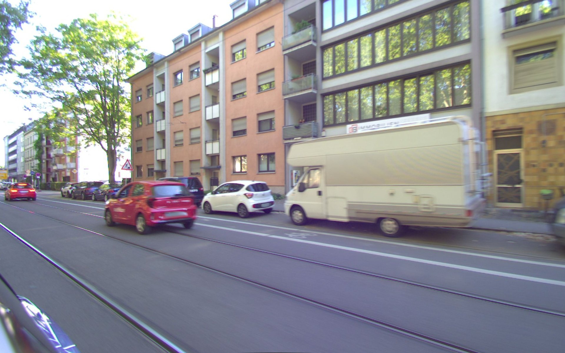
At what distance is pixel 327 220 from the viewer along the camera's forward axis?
9179mm

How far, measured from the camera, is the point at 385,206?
786cm

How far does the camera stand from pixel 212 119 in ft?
80.3

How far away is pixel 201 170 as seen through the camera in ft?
81.0

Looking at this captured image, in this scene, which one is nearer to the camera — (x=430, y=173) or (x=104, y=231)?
(x=430, y=173)

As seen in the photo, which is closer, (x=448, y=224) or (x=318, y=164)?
(x=448, y=224)

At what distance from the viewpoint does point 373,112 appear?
15642 millimetres

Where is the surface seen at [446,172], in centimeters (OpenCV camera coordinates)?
(392, -6, 683)

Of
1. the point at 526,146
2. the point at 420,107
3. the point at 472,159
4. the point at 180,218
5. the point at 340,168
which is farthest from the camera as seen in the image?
the point at 420,107

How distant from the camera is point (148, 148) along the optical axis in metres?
32.8

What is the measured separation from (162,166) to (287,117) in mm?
17956

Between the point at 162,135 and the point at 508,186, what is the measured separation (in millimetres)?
29567

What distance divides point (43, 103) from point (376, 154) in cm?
3923

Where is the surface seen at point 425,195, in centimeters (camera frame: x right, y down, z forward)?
(360, 48, 716)

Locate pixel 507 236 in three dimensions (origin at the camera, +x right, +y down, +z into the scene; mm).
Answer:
(5940, 1544, 7610)

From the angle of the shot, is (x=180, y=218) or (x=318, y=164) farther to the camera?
(x=318, y=164)

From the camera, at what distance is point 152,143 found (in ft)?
106

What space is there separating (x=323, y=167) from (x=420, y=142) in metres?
2.95

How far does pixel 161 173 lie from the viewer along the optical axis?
29.2m

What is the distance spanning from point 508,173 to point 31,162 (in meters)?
94.5

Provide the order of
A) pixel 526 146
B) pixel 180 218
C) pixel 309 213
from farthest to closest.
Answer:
1. pixel 526 146
2. pixel 309 213
3. pixel 180 218

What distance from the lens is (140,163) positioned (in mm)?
33762

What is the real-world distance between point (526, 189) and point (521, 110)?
3.13 meters
